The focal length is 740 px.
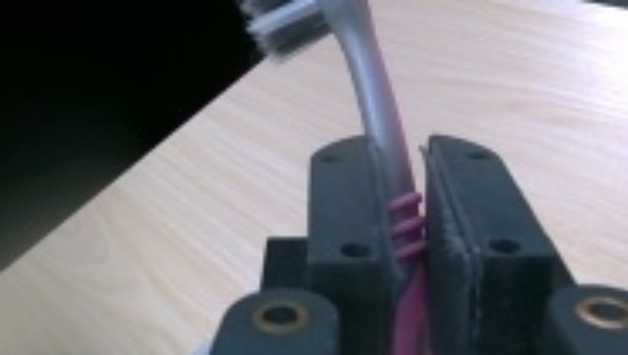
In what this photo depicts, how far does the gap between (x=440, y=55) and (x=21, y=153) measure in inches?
26.52

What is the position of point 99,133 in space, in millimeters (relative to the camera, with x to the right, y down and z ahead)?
(-304, -63, 1051)

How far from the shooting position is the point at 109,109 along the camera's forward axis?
3.432 feet

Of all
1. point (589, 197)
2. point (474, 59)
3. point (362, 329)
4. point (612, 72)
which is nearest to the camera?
point (362, 329)

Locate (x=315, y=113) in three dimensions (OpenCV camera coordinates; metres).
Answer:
(0.002, -0.047, 0.540)

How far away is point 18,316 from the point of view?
1.634 feet

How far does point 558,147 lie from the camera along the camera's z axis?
1.392 feet

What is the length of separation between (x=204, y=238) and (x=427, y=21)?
24.3 centimetres

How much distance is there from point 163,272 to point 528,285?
1.375 feet

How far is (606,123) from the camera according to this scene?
1.393 ft

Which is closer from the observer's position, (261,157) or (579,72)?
(579,72)

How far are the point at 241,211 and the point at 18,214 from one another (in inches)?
25.46

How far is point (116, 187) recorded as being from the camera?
567 mm

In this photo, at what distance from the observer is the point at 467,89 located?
494 mm

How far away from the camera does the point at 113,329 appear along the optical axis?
0.46 meters

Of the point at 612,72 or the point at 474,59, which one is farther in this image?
the point at 474,59

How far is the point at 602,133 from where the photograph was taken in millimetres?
420
